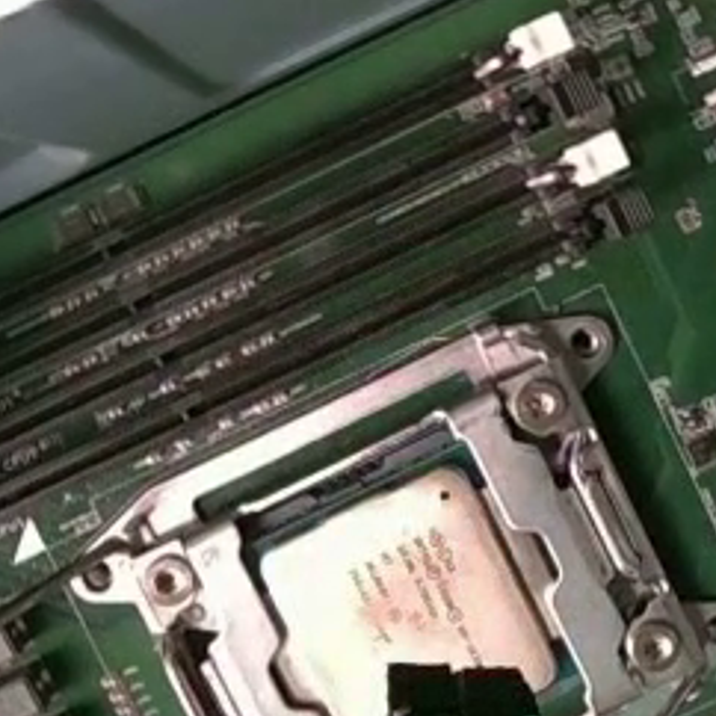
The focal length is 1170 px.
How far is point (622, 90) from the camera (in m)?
0.201
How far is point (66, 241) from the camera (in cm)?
20.1
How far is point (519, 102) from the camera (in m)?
0.195
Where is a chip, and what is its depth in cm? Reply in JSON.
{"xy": [406, 575], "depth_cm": 19.5}
